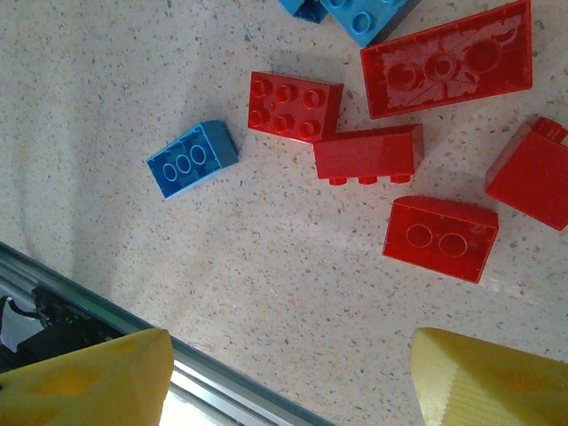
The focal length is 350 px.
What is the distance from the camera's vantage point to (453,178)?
0.583 feet

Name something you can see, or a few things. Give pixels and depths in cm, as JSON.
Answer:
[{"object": "blue lego", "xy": [192, 157], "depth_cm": 22.9}, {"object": "metal rail", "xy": [106, 311], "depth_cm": 41.3}]

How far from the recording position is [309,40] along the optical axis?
18.9 centimetres

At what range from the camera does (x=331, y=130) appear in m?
0.193

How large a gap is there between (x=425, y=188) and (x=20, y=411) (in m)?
0.182

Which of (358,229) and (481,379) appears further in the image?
(358,229)

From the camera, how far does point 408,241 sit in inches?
6.98

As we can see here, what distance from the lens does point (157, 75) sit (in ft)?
0.817

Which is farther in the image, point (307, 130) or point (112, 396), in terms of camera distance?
point (307, 130)

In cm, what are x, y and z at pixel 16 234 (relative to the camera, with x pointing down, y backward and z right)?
(2.4, -46.1, -36.1)

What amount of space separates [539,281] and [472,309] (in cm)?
3.7

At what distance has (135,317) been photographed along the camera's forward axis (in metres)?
0.387

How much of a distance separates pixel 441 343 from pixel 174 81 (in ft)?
0.773

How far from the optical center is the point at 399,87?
0.156m

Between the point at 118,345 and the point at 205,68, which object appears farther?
the point at 205,68

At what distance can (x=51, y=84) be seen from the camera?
312 millimetres

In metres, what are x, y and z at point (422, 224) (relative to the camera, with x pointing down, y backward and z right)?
(0.004, -0.172, 0.068)

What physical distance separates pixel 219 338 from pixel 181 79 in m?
0.223
